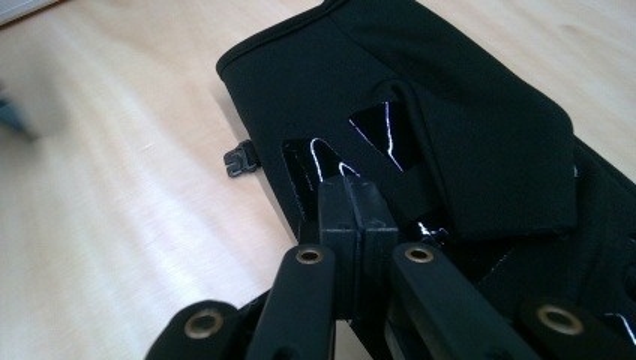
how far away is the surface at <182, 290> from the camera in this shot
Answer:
About 11.2cm.
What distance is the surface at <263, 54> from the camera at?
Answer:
About 14.3cm.
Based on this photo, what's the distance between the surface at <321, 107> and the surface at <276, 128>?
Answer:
About 1.8cm.
